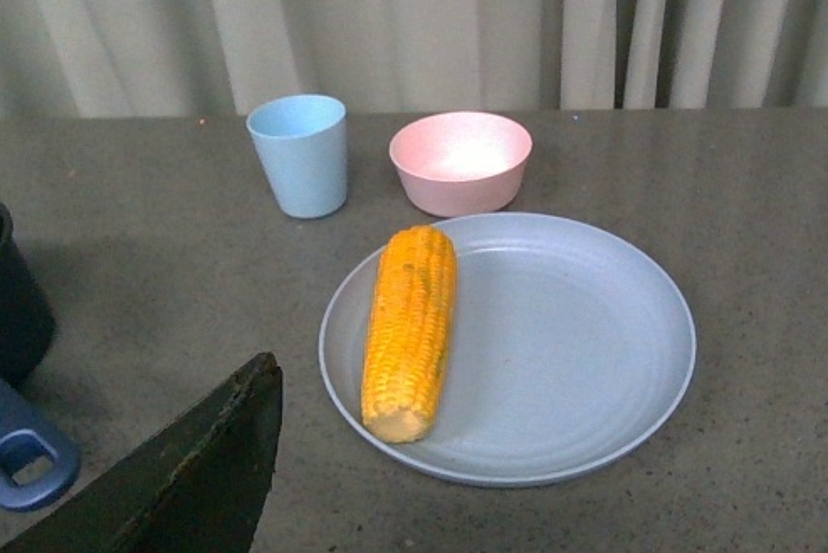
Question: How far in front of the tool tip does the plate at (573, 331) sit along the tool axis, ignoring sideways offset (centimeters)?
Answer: 26.0

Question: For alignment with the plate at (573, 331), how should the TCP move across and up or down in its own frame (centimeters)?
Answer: 3.8 to the right; 21.0 down

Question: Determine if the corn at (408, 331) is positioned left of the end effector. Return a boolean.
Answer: true

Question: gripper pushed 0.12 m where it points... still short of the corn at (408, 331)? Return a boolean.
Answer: true

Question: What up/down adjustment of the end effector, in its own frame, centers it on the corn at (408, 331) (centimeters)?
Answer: 17.2 down

